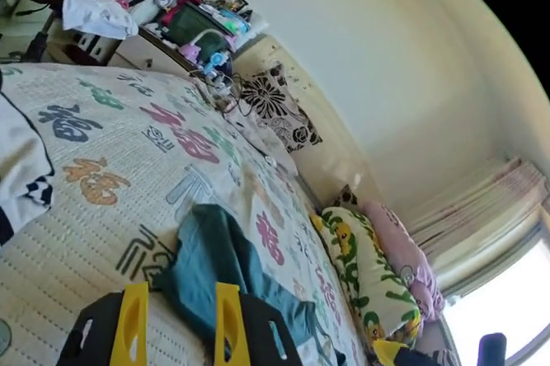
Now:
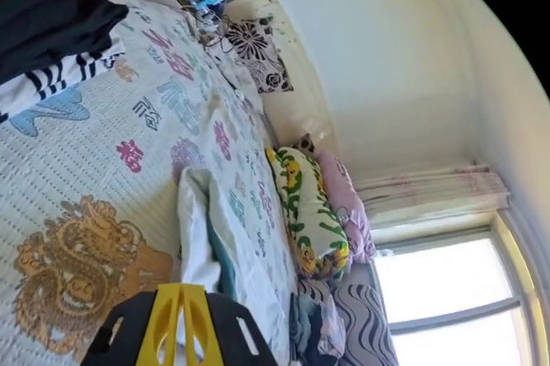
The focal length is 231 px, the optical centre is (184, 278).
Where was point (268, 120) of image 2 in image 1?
[304, 181]
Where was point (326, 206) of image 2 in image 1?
[388, 269]
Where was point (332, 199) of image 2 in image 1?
[392, 257]
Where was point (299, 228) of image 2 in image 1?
[363, 303]
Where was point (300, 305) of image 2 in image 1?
out of view
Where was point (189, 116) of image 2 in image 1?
hidden
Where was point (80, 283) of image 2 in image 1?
out of view
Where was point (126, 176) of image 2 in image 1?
out of view
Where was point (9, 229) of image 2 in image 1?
out of view
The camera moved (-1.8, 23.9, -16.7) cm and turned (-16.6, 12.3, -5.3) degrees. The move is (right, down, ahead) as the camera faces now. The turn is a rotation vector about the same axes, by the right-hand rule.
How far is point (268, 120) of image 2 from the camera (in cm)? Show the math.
Match in image 1: (304, 181)
Lens distortion: too large to triangulate
Depth by eye ≈ 202.1 cm
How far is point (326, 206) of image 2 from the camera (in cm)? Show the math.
Match in image 1: (388, 269)
Lens distortion: too large to triangulate
Depth by eye ≈ 152.3 cm
